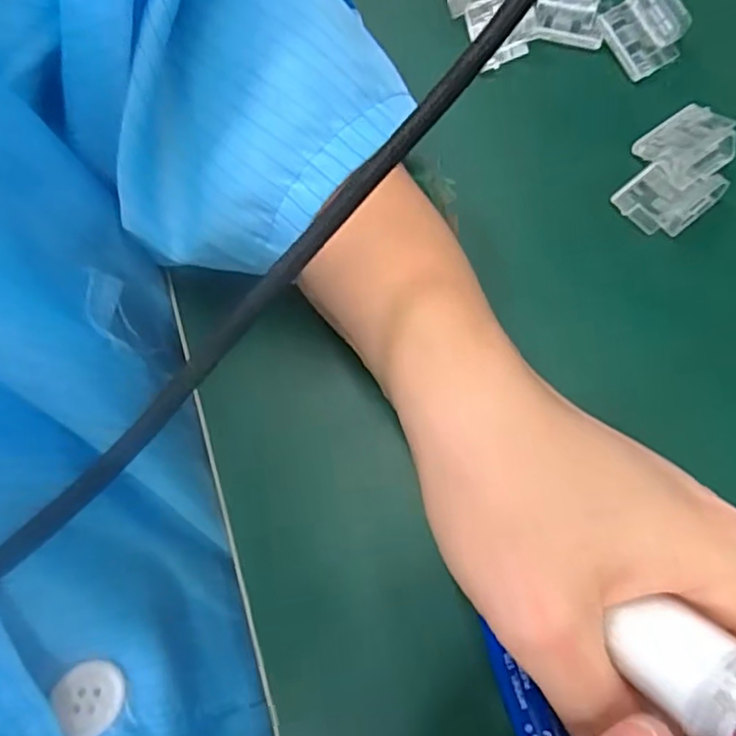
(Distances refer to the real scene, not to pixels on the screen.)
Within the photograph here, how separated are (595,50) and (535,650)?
0.224 m

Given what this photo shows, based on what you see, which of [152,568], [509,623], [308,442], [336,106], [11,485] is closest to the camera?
[509,623]

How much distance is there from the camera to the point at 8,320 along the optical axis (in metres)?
0.168

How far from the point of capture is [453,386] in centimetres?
15.4

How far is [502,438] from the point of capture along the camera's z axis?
0.147m

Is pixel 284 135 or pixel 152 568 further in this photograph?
pixel 152 568

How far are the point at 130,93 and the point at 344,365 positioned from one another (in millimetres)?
105

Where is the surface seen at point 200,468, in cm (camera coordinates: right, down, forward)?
(-6.3, 3.8, 23.6)

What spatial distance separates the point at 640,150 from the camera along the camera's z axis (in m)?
0.231

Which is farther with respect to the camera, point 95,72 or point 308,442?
point 308,442

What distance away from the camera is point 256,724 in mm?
222

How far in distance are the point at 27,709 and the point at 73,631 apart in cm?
2.1

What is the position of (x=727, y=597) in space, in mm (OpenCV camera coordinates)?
(78, 50, 135)

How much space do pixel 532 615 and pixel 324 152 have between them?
129 mm

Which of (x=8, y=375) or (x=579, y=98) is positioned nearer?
(x=8, y=375)

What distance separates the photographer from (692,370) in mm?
208

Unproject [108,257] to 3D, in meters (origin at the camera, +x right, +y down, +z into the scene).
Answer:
(-0.086, -0.036, 0.211)

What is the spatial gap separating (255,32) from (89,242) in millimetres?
82

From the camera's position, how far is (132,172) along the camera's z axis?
0.193 meters

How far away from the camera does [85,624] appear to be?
170 mm

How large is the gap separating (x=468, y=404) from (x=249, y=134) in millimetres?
102

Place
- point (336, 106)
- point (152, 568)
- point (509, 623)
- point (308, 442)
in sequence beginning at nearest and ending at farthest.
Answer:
point (509, 623), point (336, 106), point (152, 568), point (308, 442)

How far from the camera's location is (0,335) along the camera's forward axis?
165mm
